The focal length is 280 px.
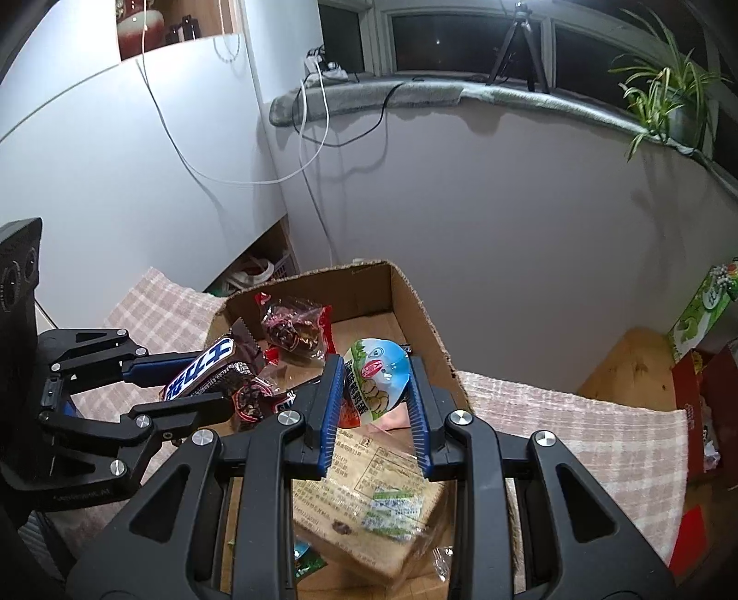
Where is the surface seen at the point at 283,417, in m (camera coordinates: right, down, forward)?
(-0.027, 0.038, 0.077)

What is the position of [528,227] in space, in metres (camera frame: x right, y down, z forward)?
(0.307, -0.123, 0.484)

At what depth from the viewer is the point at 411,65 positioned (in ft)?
3.107

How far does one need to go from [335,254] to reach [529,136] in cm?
56.8

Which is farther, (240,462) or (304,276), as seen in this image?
(304,276)

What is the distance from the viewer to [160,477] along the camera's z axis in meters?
0.045

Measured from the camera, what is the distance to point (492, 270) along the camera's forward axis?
23.07 inches

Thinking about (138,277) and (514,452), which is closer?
(514,452)

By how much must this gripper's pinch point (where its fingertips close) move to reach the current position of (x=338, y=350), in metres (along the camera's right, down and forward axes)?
(-0.031, 0.018, 0.127)

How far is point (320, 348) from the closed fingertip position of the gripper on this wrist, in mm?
118

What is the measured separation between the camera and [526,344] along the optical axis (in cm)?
67.7

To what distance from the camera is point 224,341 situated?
5.26 inches

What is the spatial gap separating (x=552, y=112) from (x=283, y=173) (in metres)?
0.618

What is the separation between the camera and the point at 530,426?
18.3 cm

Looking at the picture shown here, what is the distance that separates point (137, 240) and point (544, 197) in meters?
0.743

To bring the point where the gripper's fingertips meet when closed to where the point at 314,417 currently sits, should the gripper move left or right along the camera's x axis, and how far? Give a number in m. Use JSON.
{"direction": "left", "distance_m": 0.018}

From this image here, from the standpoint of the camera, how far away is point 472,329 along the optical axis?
0.733 metres

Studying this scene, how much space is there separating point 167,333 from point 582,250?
717 millimetres

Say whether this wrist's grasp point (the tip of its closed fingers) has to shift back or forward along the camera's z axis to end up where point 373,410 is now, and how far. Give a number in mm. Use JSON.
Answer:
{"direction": "back", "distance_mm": 23}

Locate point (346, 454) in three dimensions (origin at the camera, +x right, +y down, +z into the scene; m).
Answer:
(-0.015, 0.098, 0.151)

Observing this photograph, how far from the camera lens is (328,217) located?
2.295 feet

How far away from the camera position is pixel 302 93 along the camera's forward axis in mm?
482

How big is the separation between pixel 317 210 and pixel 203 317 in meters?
0.467

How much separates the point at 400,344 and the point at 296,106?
540mm

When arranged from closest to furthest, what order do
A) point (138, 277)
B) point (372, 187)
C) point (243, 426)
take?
point (243, 426), point (138, 277), point (372, 187)

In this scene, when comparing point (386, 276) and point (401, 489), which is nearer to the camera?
point (401, 489)

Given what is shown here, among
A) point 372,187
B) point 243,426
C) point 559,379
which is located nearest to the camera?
point 243,426
